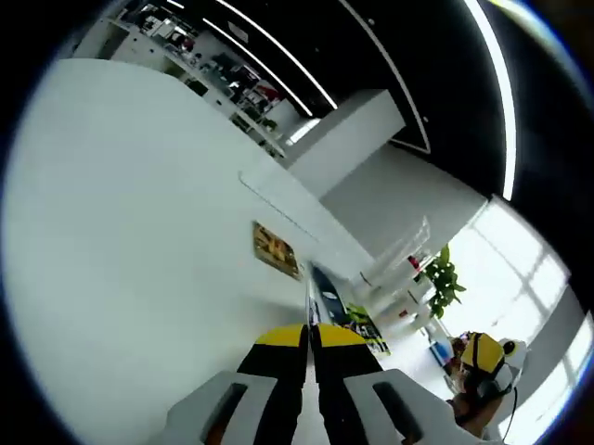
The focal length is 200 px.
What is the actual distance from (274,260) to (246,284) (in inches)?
2.49

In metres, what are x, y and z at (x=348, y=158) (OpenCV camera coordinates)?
(0.638, -1.135, 2.794)

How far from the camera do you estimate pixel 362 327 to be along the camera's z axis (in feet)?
0.75

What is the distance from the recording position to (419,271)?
13.63 inches

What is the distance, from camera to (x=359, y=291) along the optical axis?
0.32m

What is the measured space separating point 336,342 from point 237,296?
76 mm

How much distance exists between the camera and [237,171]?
15.18 inches

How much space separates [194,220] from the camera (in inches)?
5.94

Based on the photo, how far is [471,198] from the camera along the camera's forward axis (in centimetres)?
194.0

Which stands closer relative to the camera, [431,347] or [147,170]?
[147,170]

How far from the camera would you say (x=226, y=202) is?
0.753ft

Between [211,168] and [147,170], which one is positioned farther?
[211,168]

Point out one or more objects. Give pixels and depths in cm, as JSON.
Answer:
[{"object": "green plant", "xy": [445, 278], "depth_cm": 71.4}, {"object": "small brown sachet", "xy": [277, 250], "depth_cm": 22.6}, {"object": "white table", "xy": [139, 233], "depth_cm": 9.1}]

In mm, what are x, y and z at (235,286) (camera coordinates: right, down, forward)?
(-51, 38, 132)

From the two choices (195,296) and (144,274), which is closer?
(144,274)

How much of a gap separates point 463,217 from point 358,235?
161.0cm

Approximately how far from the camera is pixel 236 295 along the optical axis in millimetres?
126

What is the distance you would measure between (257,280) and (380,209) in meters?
2.97
